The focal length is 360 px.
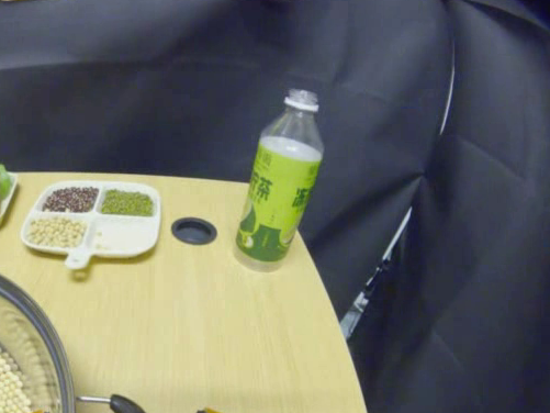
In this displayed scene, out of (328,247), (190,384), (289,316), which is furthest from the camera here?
(328,247)

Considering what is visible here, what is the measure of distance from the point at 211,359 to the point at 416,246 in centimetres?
69.7

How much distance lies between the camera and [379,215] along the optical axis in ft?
2.833

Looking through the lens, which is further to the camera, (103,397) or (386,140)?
(386,140)

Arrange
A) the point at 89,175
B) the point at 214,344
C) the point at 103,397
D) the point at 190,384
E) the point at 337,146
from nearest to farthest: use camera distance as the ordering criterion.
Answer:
1. the point at 103,397
2. the point at 190,384
3. the point at 214,344
4. the point at 89,175
5. the point at 337,146

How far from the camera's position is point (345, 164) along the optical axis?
760 millimetres

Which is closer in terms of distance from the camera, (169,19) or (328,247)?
(169,19)

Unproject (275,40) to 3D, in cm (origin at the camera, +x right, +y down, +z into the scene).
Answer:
(3.7, -34.8, 59.9)

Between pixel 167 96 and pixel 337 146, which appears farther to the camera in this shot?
pixel 337 146

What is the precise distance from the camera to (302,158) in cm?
33.1

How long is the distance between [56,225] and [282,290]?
274 mm

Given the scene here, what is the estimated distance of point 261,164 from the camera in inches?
13.47

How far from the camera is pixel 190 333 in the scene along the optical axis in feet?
0.934

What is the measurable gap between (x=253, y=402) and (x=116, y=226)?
0.884 feet

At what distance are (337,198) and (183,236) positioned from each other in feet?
1.537

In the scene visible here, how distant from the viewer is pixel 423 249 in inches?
31.11

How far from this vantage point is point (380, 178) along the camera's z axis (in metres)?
0.804

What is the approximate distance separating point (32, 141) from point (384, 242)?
86.2 cm

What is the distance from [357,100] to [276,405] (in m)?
0.644

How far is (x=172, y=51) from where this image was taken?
0.559m

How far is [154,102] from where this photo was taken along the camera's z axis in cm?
60.1

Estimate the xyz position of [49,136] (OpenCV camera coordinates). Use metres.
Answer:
(-0.399, -0.171, 0.559)

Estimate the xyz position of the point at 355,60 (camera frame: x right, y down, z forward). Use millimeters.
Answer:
(194, -331, 654)
